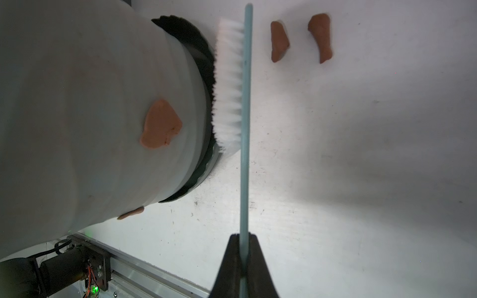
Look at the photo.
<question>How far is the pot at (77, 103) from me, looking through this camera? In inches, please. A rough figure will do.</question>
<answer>4 inches</answer>
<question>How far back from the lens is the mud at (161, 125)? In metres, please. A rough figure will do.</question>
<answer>0.14 metres</answer>
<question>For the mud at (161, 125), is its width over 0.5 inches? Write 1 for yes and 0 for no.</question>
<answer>1</answer>
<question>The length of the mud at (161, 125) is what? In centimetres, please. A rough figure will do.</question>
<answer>4 centimetres</answer>
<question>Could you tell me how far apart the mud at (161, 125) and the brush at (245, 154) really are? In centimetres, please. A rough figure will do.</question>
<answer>9 centimetres</answer>
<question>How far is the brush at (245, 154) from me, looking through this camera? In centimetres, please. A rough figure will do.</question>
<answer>8 centimetres</answer>
